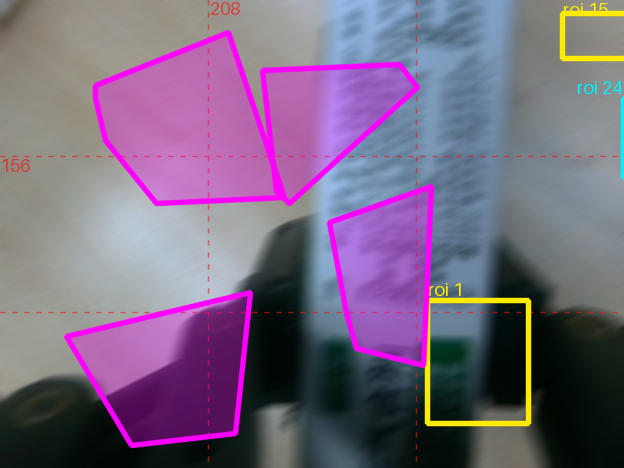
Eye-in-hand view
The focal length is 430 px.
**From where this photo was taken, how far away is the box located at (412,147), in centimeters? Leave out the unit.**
7.0

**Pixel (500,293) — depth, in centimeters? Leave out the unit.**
7.5

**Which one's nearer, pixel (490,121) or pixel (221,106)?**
pixel (490,121)

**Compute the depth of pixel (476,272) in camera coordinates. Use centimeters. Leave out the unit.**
7.0

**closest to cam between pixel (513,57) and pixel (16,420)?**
pixel (16,420)

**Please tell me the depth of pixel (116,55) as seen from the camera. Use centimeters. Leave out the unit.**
16.1

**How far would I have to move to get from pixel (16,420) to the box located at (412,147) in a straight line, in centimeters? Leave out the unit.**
6.8

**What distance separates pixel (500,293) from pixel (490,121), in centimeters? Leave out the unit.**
3.0

